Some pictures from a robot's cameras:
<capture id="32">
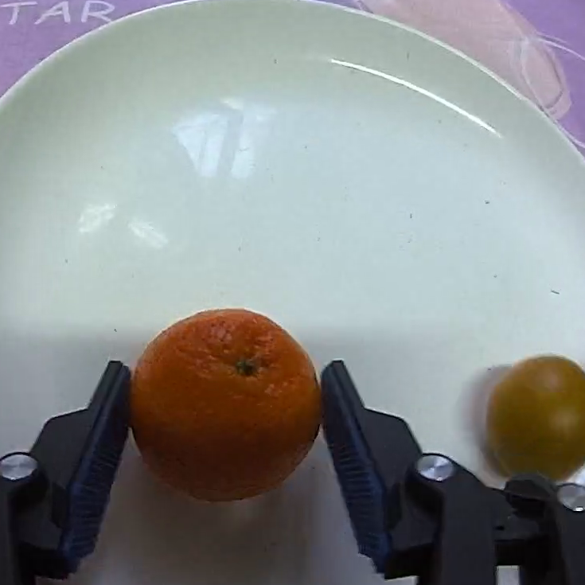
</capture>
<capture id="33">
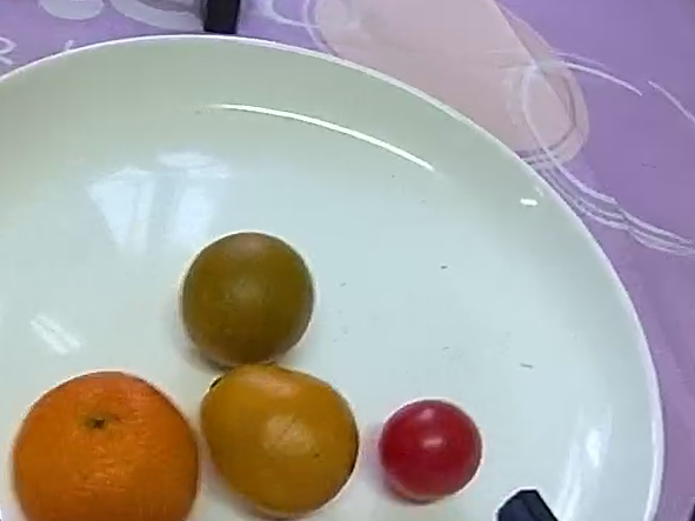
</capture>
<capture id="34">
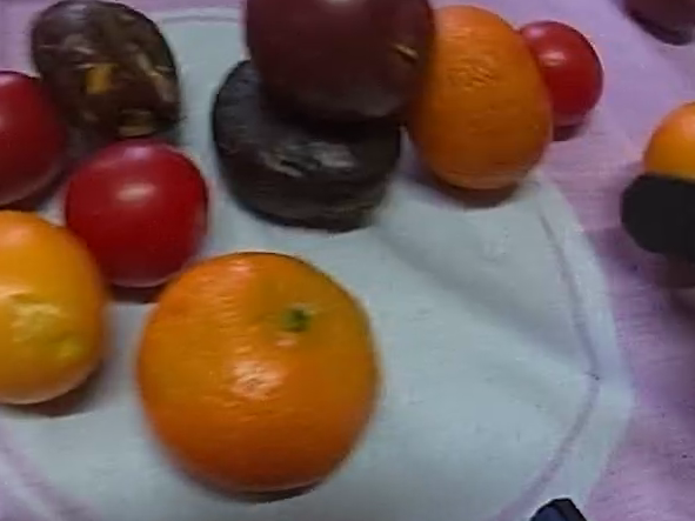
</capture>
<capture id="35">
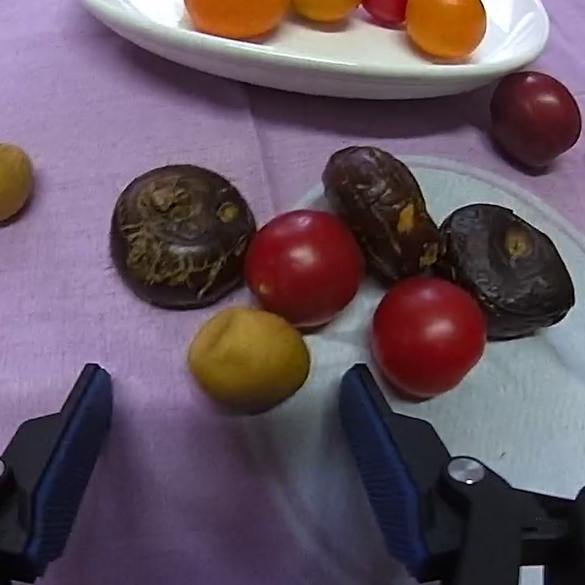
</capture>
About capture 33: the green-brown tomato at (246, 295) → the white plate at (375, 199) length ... 4.0 inches
